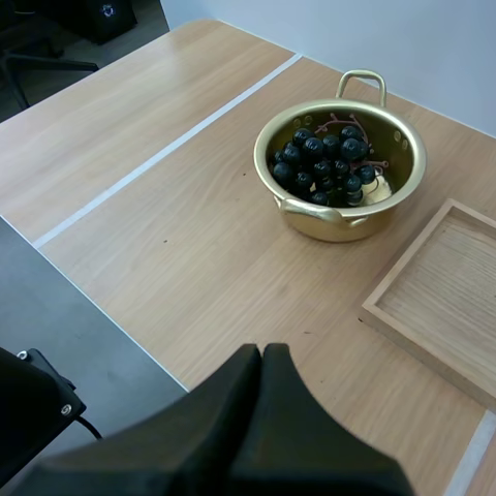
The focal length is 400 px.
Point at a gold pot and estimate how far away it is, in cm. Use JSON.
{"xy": [396, 140], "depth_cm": 42.2}
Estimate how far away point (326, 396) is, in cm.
32.8
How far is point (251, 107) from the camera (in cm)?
54.3
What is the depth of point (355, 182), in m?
0.409
